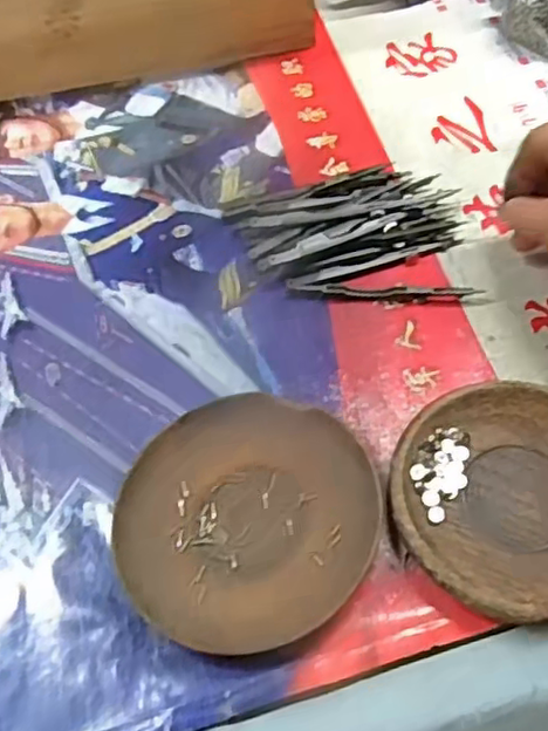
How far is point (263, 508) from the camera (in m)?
0.32
